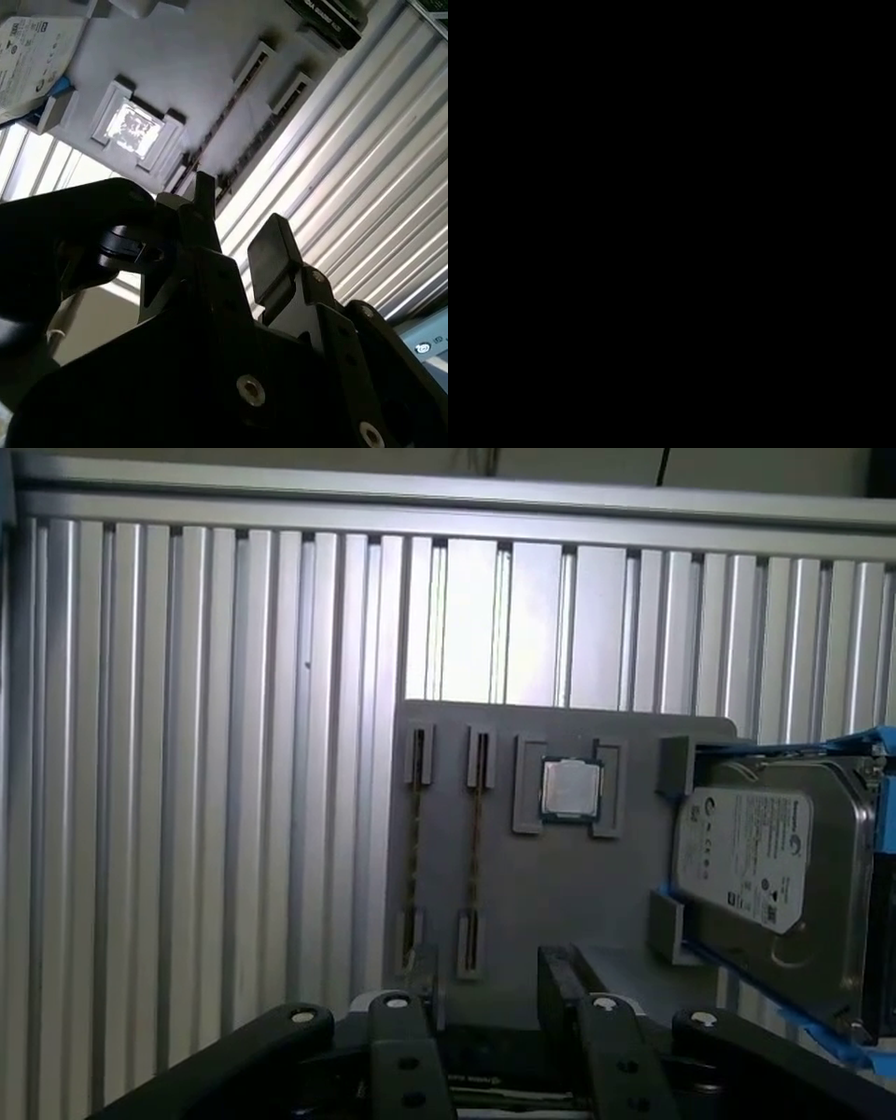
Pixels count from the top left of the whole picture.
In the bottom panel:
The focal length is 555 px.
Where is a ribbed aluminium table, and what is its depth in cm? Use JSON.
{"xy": [211, 798], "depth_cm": 33.8}
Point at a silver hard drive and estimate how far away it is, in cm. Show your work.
Position in the image: (765, 852)
Endpoints: (772, 995), (778, 757)
Size in the image = √((778 − 772)² + (995 − 757)²) = 238 px
Actual size ≈ 10.1 cm
Depth = focal length × actual size ÷ size in the image = 555 × 10.1 ÷ 238 = 23.6 cm
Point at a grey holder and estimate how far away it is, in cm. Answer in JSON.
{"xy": [560, 898], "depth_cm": 33.5}
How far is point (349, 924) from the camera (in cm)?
34.2
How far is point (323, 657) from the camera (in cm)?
33.6
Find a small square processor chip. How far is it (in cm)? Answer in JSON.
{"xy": [567, 790], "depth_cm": 32.1}
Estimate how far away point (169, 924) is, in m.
0.342
